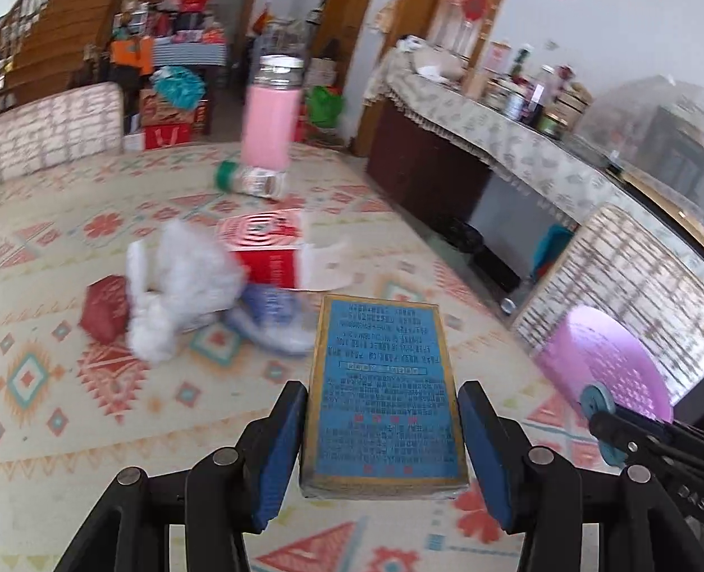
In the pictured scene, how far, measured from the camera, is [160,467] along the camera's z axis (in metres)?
0.179

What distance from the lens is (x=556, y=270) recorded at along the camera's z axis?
65.6cm

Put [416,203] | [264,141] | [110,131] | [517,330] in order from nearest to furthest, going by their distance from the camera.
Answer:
[264,141], [110,131], [517,330], [416,203]

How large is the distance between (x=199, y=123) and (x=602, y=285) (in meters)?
2.905

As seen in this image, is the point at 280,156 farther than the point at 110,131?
No

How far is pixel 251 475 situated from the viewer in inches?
2.70

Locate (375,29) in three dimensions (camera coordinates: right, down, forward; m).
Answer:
(0.135, -2.054, 2.202)

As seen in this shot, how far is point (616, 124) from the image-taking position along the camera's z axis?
727mm

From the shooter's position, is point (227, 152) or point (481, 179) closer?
point (227, 152)

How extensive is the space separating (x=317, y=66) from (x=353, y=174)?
10.779ft

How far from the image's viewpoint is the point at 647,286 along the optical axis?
1.603 feet

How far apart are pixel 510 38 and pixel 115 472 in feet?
7.004

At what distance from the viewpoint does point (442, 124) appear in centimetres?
125.5

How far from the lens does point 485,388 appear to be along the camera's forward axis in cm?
28.7

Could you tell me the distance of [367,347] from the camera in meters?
0.127

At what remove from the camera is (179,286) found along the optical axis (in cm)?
23.1

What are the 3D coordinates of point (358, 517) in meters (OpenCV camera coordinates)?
(0.001, 0.148, 0.186)

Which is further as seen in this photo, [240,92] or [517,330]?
[240,92]

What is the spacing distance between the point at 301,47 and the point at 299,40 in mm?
95

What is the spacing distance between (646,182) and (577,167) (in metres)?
0.224

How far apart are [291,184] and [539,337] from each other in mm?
612

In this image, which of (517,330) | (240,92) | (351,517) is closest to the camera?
(351,517)

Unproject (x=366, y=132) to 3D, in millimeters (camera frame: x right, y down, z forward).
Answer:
(97, -1254, 2632)
